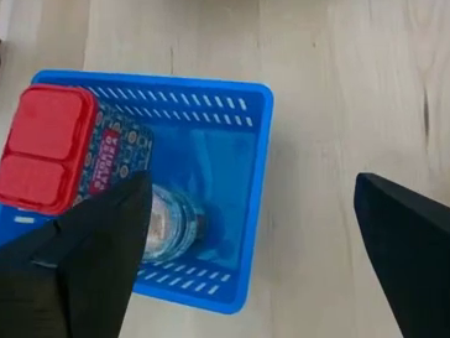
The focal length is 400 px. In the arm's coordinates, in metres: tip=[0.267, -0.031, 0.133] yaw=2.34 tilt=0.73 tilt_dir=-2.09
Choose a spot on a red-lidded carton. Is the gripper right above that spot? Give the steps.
Red-lidded carton: pixel (63, 145)
Going straight down, the gripper lands at: (290, 228)
Error right in the image ~ -0.104 m
Error up in the image ~ 0.037 m
Image right, in the arm's axes = (cos(yaw), sin(yaw)) = (cos(2.34), sin(2.34)) = (-0.696, 0.718)
Image up, in the arm's axes = (-sin(yaw), cos(yaw)) = (-0.718, -0.696)
Move = error right * image right + error up * image up = -0.104 * (-0.696, 0.718) + 0.037 * (-0.718, -0.696) = (0.046, -0.100) m
Goal = tip + move = (0.267, -0.031) + (0.046, -0.100) = (0.313, -0.131) m
Length of the move = sqrt(0.046**2 + (-0.100)**2) = 0.110 m
Lined up (within 0.02 m)? 0.110 >= 0.02, so no
